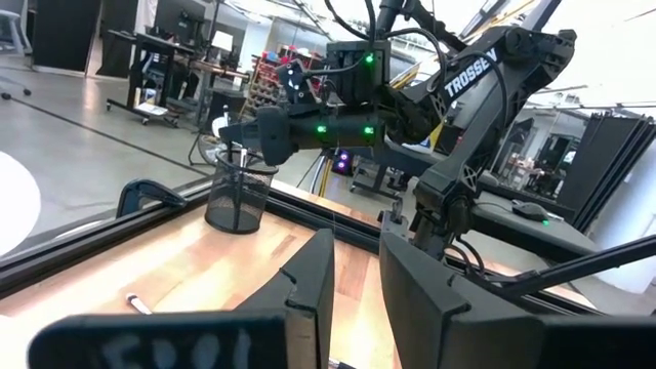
Report the depth value at the spot at [153, 135].
Answer:
Around 136.8in.
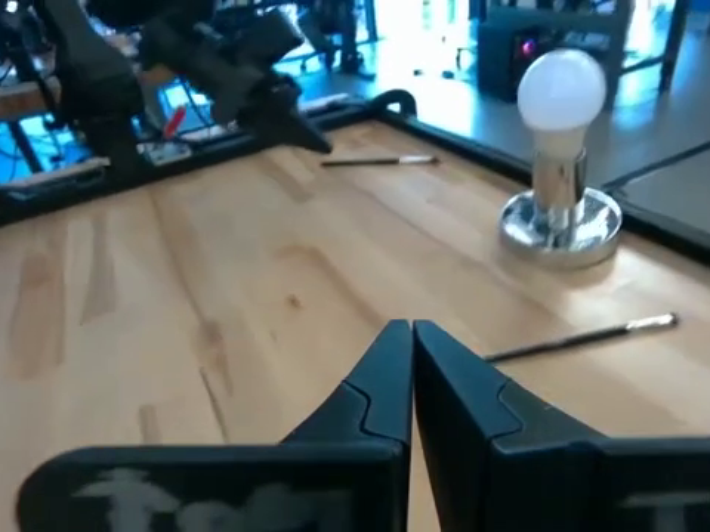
Report the depth value at the ball @ [562, 92].
Answer:
Around 12.7in.
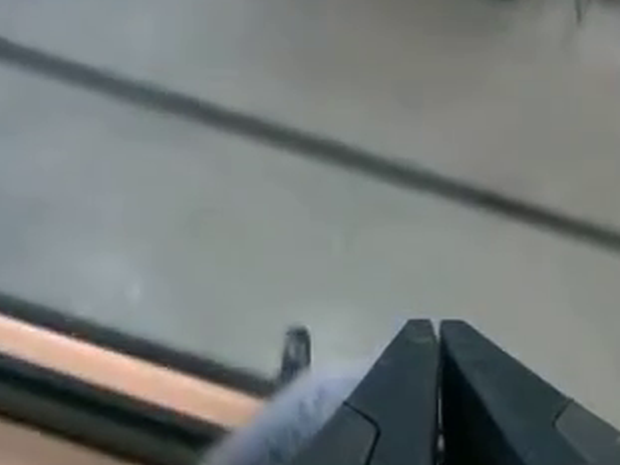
Report the depth value at the spot at [90, 440].
Answer:
Around 10.1in.
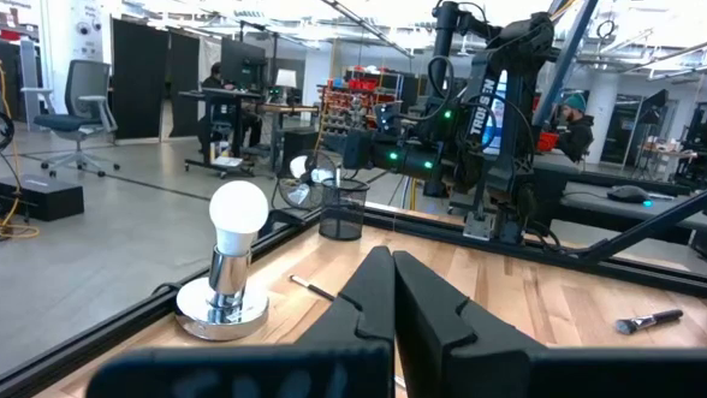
Report the depth value at the spot at [299, 307].
Answer:
Around 15.4in.
